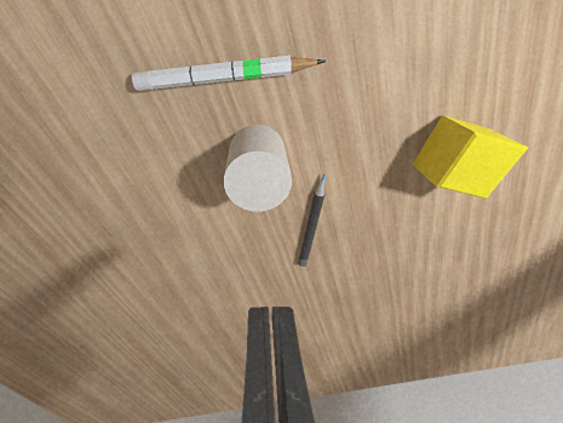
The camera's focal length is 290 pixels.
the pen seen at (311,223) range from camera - 233 mm
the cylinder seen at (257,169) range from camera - 160 mm
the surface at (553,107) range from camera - 205 mm
